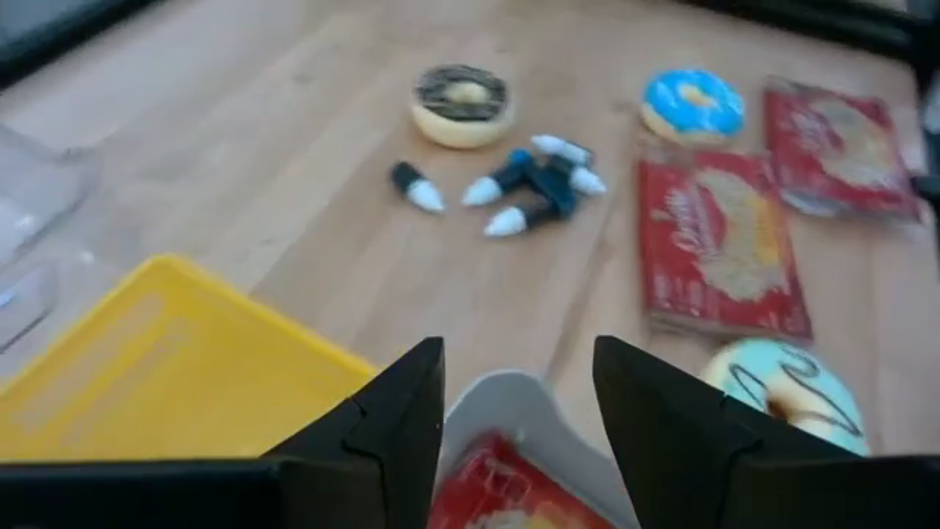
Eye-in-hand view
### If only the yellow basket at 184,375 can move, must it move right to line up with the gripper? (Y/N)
Y

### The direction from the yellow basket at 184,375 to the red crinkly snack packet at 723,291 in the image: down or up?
up

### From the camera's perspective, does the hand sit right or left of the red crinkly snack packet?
left

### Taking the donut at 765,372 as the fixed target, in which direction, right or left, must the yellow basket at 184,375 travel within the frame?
right

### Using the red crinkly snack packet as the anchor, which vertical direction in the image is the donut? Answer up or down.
down

